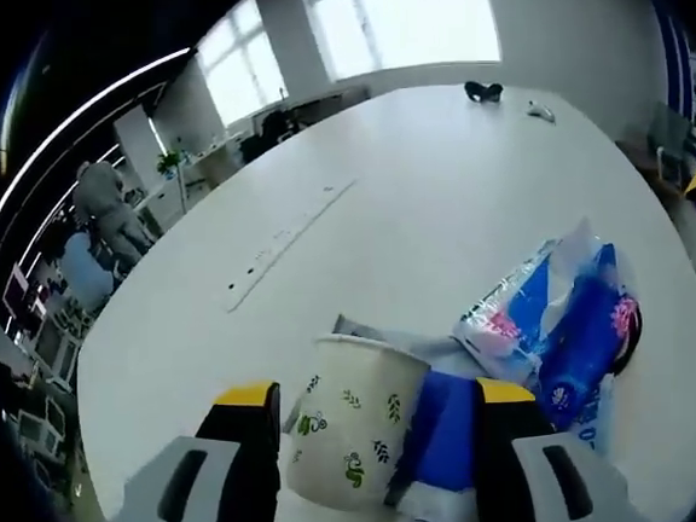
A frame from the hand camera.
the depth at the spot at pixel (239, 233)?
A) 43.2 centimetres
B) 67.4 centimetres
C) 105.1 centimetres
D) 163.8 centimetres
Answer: A
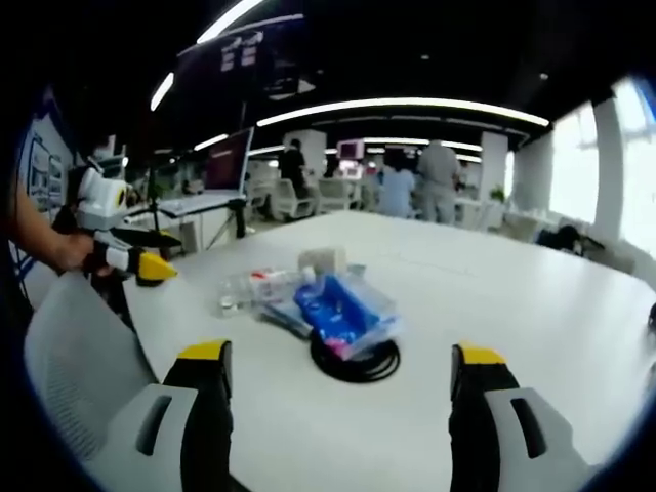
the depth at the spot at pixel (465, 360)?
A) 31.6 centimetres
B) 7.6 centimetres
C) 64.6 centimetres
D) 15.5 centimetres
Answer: B
